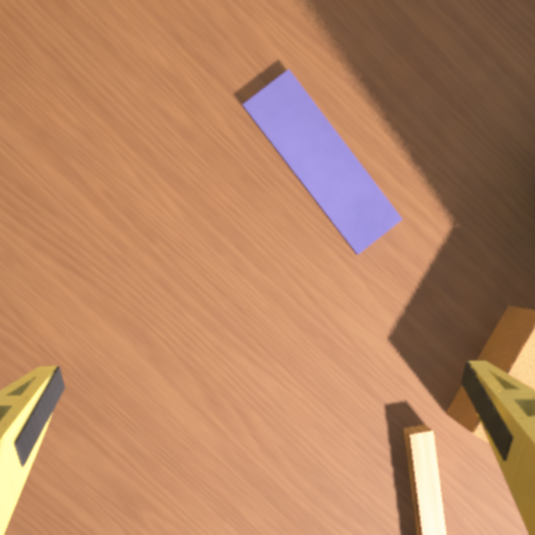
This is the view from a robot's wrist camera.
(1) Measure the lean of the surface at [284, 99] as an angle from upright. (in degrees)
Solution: 90
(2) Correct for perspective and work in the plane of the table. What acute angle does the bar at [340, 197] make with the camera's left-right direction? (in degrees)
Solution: 52
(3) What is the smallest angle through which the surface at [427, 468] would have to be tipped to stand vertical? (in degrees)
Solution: 90
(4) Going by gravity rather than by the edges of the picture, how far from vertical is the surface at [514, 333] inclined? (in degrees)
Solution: 0
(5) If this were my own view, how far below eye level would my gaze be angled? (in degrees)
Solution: 85
